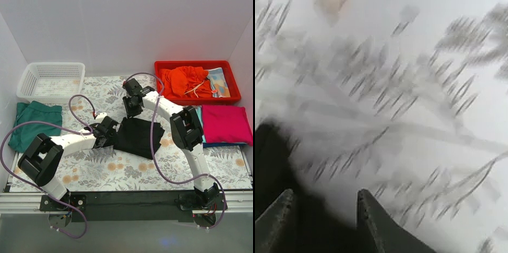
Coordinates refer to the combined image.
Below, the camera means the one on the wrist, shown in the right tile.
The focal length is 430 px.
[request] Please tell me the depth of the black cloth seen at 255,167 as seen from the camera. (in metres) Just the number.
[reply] 0.158
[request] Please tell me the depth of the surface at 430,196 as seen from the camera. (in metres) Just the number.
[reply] 0.171
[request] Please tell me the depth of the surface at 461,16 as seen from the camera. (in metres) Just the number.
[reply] 0.146
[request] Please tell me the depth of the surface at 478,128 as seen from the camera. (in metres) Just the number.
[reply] 0.159
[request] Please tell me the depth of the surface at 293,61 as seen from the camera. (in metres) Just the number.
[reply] 0.153
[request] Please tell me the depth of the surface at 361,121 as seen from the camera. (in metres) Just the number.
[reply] 0.160
